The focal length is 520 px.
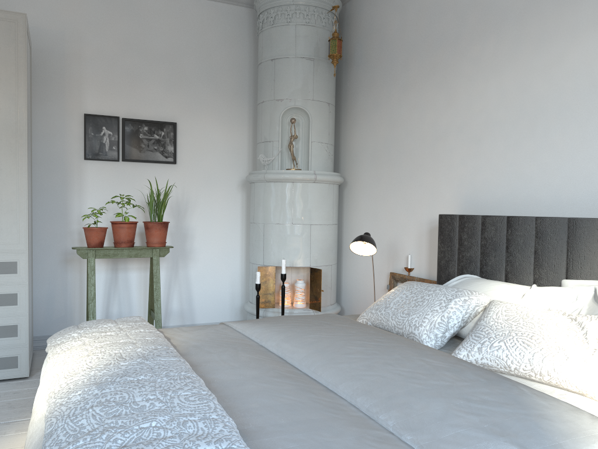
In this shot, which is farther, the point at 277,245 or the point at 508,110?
the point at 277,245

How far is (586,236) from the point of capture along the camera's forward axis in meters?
2.15

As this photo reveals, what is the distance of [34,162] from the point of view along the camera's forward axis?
12.3 feet

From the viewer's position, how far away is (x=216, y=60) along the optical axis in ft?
14.1

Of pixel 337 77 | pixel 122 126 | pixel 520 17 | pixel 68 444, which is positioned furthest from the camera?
pixel 337 77

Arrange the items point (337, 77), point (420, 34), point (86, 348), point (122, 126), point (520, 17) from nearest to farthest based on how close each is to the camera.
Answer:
point (86, 348)
point (520, 17)
point (420, 34)
point (122, 126)
point (337, 77)

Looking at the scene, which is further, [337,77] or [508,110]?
[337,77]

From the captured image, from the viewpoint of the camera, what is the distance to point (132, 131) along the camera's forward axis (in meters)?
4.02

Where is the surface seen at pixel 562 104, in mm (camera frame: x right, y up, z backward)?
(1237, 605, -2430)

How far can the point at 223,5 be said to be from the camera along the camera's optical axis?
4.28m

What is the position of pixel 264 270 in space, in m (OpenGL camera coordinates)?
(-0.26, -0.27, -3.86)

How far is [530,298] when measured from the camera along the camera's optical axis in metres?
2.04

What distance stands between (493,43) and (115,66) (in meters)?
2.72

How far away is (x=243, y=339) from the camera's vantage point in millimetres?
2044

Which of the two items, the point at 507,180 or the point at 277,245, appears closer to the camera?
the point at 507,180

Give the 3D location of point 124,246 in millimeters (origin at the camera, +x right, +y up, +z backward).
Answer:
(-1195, -85, -3549)

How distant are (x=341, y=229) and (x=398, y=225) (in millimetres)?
803

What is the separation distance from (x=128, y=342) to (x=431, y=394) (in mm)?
985

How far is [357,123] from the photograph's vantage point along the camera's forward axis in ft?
13.4

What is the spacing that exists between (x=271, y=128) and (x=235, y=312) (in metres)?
1.61

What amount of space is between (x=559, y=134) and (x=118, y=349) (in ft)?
7.03

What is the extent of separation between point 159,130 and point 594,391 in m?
3.50

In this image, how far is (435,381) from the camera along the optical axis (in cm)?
142
